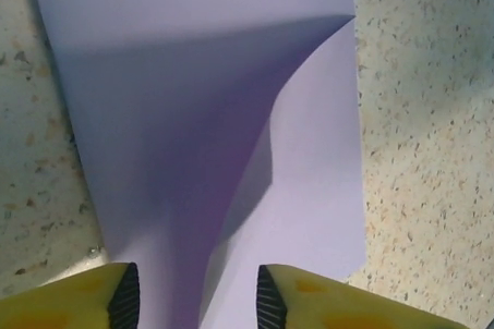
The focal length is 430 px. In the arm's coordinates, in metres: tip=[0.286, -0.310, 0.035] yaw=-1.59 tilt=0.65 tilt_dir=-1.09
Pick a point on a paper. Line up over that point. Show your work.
Paper: at (203, 33)
Spot straight below the gripper: (149, 245)
Offset right in the image ≈ 0.016 m
Offset up in the image ≈ 0.054 m
Image right, in the arm's axes = (cos(yaw), sin(yaw)) = (cos(-1.59), sin(-1.59)) = (-0.019, -1.000)
Image up, in the arm's axes = (-sin(yaw), cos(yaw)) = (1.000, -0.019)
Move = offset right * image right + offset up * image up = 0.016 * (-0.019, -1.000) + 0.054 * (1.000, -0.019) = (0.054, -0.017) m
Goal = tip + move = (0.286, -0.310) + (0.054, -0.017) = (0.340, -0.327) m
Length of the move = sqrt(0.054^2 + (-0.017)^2) = 0.057 m
Lined up before the move (within 0.02 m)? 0.057 >= 0.02, so no
